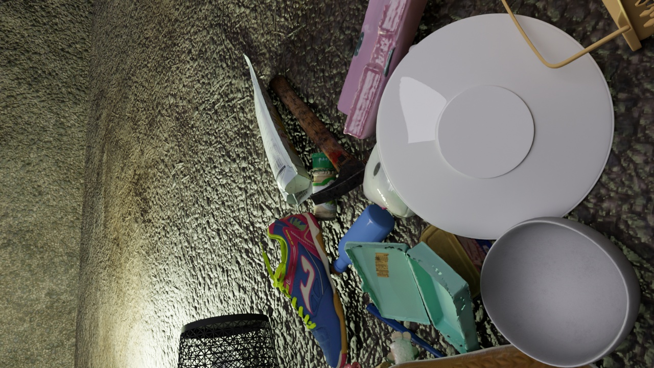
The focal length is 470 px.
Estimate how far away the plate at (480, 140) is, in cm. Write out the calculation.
Edge pixels: (375, 128), (613, 128)
Physical span ≈ 23.8 cm
Span in the image = 613 − 375 = 238 px
Depth = focal length × physical span / span in the image = 470 × 23.8 / 238 = 47.0 cm
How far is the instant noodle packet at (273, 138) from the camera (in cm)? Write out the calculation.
Edge pixels: (243, 54), (311, 191)
Physical span ≈ 27.6 cm
Span in the image = √((311 − 243)² + (191 − 54)²) = 153 px
Depth = focal length × physical span / span in the image = 470 × 27.6 / 153 = 84.8 cm
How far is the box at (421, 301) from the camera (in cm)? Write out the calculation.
Edge pixels: (346, 252), (473, 312)
Physical span ≈ 15.5 cm
Span in the image = √((473 − 346)² + (312 − 252)²) = 140 px
Depth = focal length × physical span / span in the image = 470 × 15.5 / 140 = 52.0 cm
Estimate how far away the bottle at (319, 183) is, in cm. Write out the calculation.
Edge pixels: (323, 153), (324, 220)
Physical span ≈ 10.7 cm
Span in the image = √((324 − 323)² + (220 − 153)²) = 67 px
Depth = focal length × physical span / span in the image = 470 × 10.7 / 67 = 75.1 cm
